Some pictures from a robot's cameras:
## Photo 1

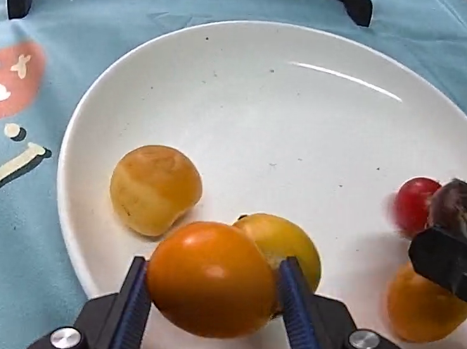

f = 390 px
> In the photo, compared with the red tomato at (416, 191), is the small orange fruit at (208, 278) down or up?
down
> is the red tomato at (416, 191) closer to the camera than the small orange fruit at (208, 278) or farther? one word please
farther
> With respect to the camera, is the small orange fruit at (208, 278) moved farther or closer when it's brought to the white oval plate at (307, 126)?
farther
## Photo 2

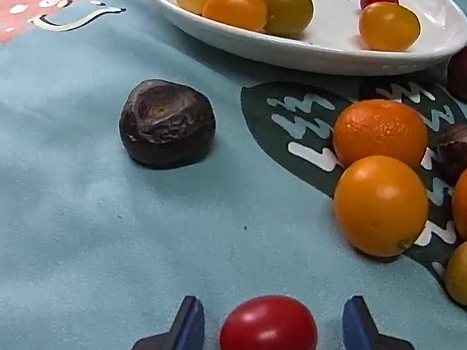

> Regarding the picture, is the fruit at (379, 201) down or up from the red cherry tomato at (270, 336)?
up
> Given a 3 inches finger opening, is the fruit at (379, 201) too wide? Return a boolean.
false
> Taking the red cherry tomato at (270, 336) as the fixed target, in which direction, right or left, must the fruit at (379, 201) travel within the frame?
left
